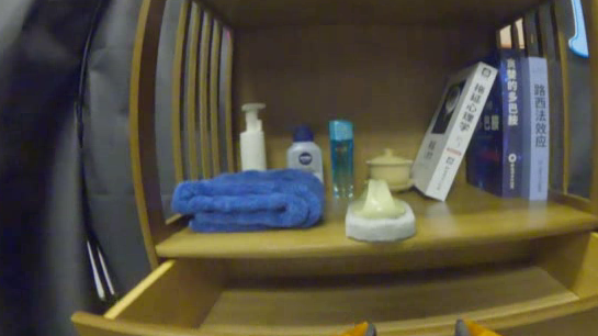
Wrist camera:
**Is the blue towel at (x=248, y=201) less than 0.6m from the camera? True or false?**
true

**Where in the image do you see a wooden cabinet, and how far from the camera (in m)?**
(x=374, y=109), 0.684m

